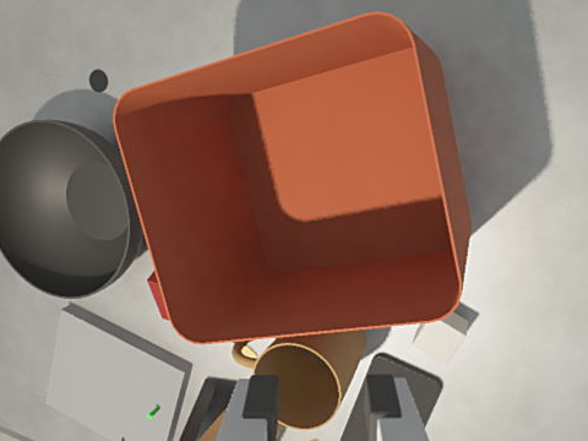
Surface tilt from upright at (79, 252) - 54 deg
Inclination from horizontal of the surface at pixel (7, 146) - 84 deg
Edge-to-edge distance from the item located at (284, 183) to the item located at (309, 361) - 34mm
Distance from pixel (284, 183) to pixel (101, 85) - 243mm
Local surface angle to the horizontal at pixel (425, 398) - 0 deg
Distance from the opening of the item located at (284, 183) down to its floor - 177mm
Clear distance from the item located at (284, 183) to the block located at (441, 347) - 50mm
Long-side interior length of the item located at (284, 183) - 218mm
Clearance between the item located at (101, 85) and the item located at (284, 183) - 155mm
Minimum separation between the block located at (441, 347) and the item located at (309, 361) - 53mm
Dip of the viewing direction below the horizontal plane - 66 deg
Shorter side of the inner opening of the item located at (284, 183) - 191mm
